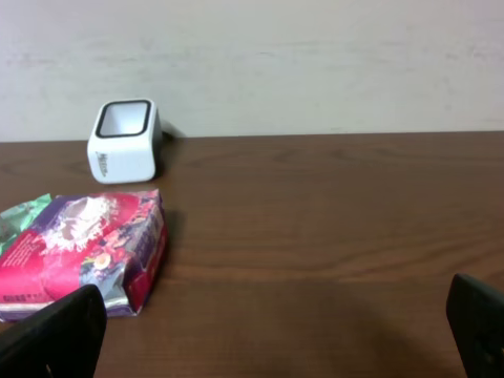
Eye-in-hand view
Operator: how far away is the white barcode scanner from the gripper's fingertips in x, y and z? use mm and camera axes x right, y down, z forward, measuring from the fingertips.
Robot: (-194, -101, 366)
